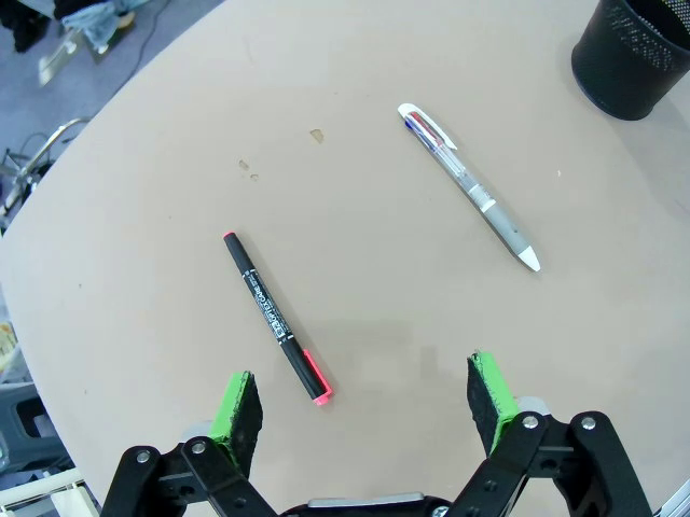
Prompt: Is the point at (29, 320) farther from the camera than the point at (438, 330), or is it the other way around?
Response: The point at (29, 320).

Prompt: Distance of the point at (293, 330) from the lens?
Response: 25.5 cm.

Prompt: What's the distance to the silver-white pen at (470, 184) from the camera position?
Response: 23.8 cm.

